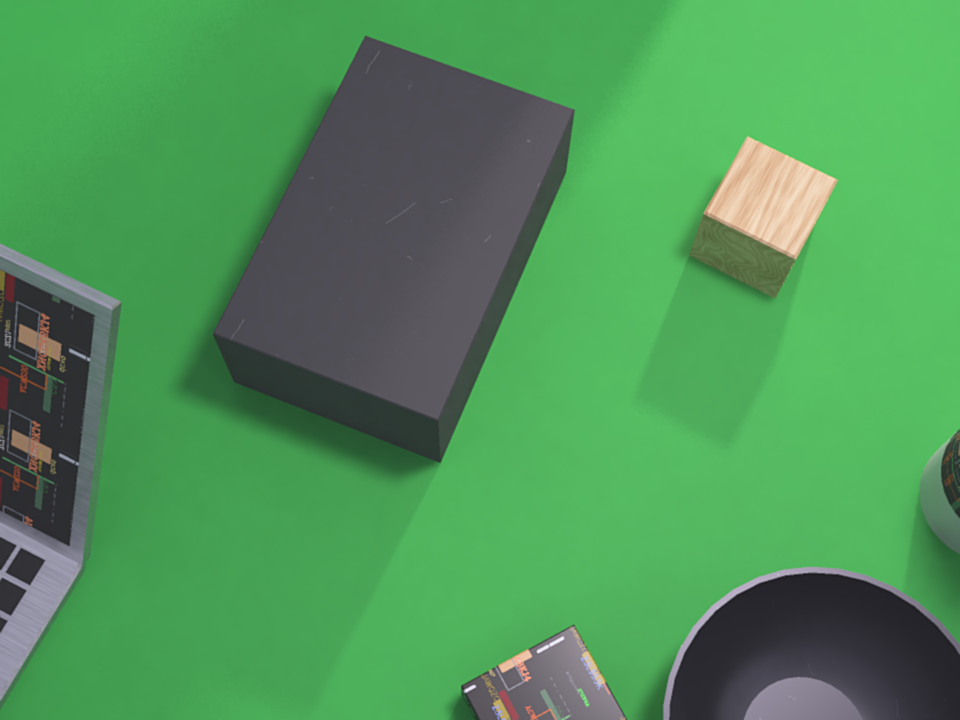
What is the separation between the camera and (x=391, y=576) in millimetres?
804

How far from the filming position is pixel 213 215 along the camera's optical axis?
885 mm

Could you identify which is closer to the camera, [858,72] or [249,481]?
[249,481]

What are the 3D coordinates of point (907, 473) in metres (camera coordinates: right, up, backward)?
(0.251, -0.067, -0.830)

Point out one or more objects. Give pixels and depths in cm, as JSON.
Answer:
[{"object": "box", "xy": [397, 247], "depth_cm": 79.2}]

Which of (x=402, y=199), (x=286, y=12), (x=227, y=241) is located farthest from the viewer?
(x=286, y=12)

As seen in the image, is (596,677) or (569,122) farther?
(569,122)

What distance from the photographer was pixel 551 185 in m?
0.851

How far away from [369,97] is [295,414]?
0.192m

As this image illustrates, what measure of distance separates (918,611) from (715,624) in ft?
0.348

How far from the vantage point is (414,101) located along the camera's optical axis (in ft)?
2.712

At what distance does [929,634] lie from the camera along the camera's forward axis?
747 millimetres

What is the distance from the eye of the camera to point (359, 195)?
804mm

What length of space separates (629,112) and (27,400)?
419 mm

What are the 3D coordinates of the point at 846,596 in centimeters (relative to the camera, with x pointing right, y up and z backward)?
(19.8, -12.7, -76.2)

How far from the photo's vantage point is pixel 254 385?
83.4 cm

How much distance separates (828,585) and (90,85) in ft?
1.822

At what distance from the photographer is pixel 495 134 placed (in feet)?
2.687
